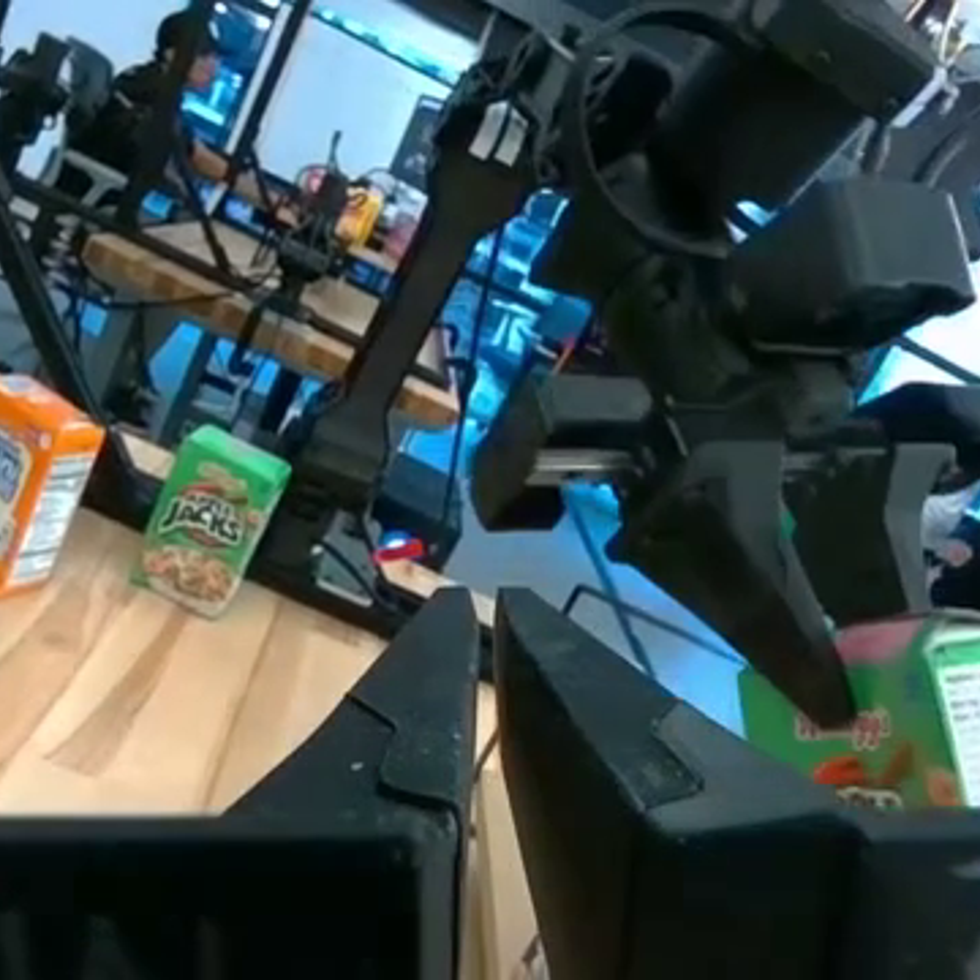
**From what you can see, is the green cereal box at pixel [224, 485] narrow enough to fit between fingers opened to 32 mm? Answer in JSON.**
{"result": false}

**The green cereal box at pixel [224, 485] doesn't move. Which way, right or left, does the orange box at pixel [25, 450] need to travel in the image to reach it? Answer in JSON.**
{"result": "right"}

